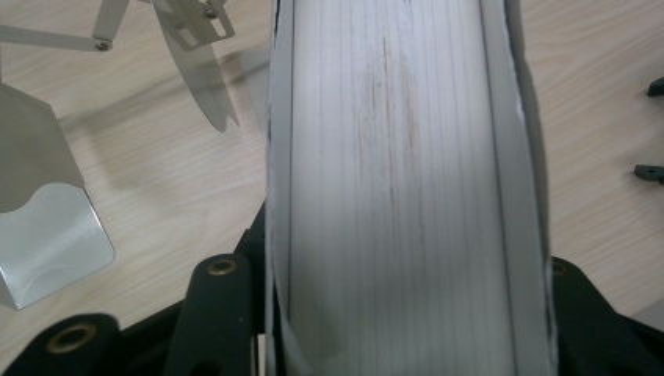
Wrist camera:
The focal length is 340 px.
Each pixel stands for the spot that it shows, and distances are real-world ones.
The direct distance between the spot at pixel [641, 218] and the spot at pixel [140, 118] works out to 0.47 m.
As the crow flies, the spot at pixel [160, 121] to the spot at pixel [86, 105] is 0.06 m.
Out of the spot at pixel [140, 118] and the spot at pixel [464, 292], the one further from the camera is the spot at pixel [140, 118].
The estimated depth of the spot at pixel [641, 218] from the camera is 0.32 m.
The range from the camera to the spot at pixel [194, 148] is 0.30 m.
